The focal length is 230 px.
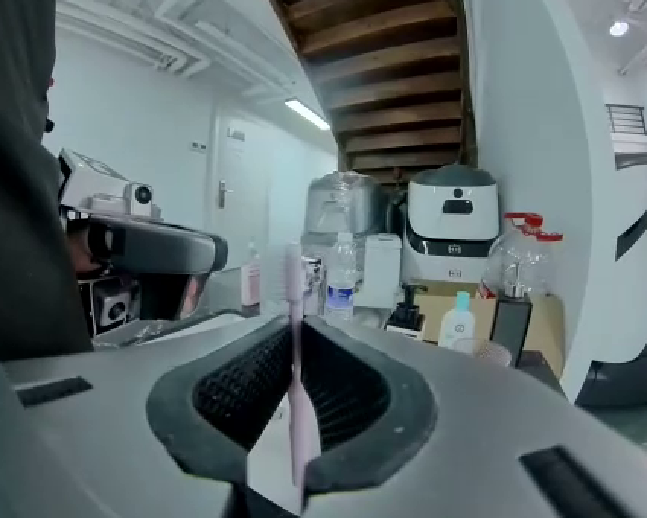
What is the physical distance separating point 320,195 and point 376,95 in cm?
102.4

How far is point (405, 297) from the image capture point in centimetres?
45.1

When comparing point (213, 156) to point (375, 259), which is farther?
point (213, 156)

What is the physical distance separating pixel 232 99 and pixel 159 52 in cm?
110.0

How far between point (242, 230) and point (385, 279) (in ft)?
7.546

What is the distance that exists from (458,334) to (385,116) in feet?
6.594

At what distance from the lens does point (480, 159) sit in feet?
5.901

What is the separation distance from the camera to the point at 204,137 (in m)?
2.126

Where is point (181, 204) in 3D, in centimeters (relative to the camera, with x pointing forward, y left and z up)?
(208.9, 147.9, 51.7)

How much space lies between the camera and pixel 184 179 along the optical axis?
205.5cm

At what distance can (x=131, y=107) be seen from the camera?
1.369 metres

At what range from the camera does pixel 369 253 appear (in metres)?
1.115

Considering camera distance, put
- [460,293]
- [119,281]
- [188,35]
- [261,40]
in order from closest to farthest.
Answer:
[119,281] → [460,293] → [188,35] → [261,40]

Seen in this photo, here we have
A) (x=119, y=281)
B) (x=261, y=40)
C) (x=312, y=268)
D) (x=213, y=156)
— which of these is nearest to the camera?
(x=119, y=281)

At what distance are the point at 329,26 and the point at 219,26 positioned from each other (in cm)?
96.5

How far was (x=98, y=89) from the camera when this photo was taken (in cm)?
105.4

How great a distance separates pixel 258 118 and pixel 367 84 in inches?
71.10

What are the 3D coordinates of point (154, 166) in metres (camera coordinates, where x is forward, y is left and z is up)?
(1.737, 1.626, 0.823)

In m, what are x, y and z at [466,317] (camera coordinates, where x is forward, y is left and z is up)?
(0.406, -0.264, -0.117)

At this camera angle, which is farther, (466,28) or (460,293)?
(466,28)

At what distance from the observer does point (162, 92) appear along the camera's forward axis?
1556 mm

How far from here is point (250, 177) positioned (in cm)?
284.3

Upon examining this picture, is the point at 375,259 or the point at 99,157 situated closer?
the point at 375,259
